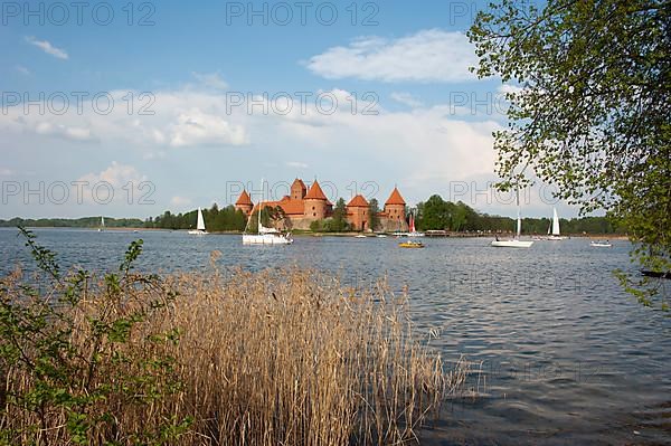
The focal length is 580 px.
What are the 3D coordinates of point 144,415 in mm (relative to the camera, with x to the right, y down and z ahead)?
(-1727, 1742, 5285)

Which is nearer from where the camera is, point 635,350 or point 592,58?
point 592,58

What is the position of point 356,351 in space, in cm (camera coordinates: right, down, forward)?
(31, 193, 876)

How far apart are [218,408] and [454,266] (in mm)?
33356

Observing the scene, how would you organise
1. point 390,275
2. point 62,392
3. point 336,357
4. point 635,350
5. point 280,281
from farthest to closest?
1. point 390,275
2. point 635,350
3. point 280,281
4. point 336,357
5. point 62,392

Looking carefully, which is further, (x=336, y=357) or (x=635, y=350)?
(x=635, y=350)

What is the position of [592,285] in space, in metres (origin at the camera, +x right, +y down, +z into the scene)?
(11.52, 2.81, 26.20)

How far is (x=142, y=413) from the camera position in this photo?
5301 millimetres

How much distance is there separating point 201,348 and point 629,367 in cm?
774

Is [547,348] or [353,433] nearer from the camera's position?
[353,433]

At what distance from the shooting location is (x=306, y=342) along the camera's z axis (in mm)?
7074

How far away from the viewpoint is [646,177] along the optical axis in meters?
6.28

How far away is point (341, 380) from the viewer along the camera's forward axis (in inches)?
254

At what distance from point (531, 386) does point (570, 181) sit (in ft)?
11.0

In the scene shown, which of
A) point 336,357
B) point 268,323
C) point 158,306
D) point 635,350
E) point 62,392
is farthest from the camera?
point 635,350

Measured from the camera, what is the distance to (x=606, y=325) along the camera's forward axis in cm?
1469

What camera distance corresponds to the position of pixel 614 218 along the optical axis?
22.4 feet

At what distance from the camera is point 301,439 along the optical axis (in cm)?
604

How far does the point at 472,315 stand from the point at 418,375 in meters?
8.30

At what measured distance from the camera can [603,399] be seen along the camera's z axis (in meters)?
8.15

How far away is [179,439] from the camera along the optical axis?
16.8 feet

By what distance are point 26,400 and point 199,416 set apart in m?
2.27

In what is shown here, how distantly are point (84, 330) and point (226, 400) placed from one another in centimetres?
168
